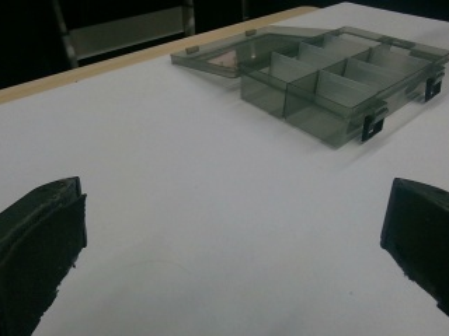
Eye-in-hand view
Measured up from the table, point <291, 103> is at 23 mm.
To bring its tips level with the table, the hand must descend 91 mm.
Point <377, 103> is 36 mm above the table.
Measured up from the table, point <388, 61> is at 31 mm.
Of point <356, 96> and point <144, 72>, point <144, 72> is lower.
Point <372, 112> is 32 mm above the table.
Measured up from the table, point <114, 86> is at 0 mm.
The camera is 172 mm above the table.
